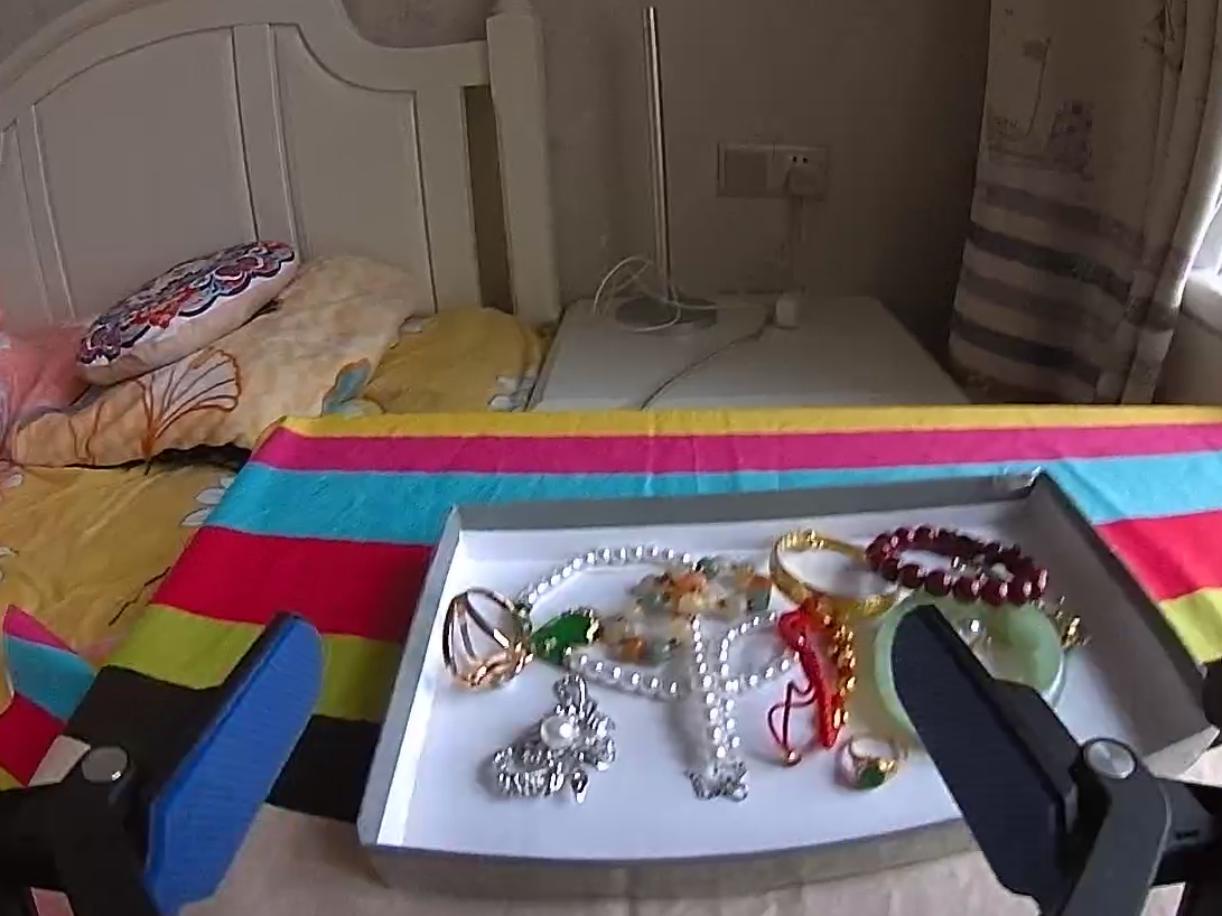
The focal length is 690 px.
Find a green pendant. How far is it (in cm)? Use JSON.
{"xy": [576, 628], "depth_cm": 26.5}
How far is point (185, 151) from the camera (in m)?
0.993
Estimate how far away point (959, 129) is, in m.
0.951
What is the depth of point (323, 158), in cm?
100.1
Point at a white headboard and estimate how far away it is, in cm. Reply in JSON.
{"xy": [215, 103], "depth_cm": 95.3}
